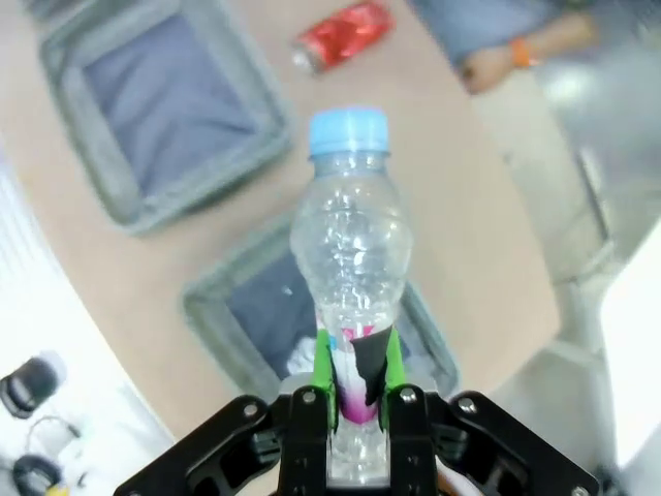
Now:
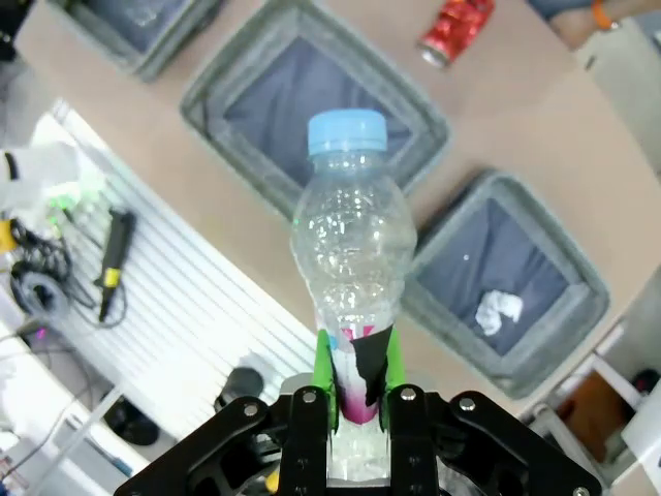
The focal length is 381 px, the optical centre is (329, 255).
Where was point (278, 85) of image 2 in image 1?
[141, 55]
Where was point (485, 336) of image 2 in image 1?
hidden
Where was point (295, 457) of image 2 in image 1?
on the gripper
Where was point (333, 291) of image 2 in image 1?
moved
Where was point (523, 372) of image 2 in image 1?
hidden
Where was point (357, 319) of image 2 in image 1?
moved
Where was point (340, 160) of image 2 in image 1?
moved
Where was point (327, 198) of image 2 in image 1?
moved
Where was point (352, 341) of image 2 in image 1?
moved
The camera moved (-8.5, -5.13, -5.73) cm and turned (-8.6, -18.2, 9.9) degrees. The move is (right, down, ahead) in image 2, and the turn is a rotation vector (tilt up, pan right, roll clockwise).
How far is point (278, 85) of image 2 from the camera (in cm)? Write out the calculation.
Same point in image 1: (141, 55)
Lens distortion: too large to triangulate
Depth ≈ 47.0 cm
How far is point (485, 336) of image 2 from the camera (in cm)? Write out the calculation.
Same point in image 1: hidden, so can't triangulate
Depth ≈ 53.4 cm
